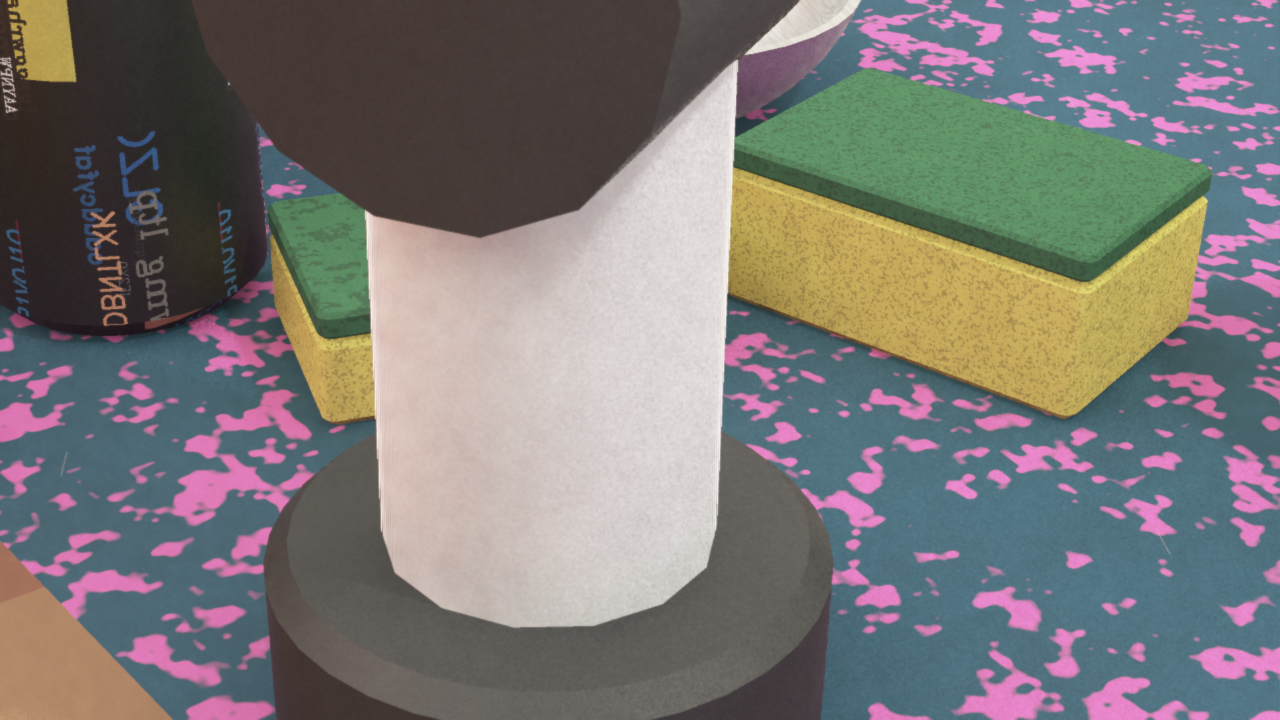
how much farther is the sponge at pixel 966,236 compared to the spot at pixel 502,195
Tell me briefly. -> Close to 17 cm.
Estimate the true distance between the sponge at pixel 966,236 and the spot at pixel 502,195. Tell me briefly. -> About 19 cm.
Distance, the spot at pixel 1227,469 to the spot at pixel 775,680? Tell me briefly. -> Best guess: 15 cm.
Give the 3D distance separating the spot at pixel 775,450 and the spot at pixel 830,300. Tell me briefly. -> My estimate is 5 cm.
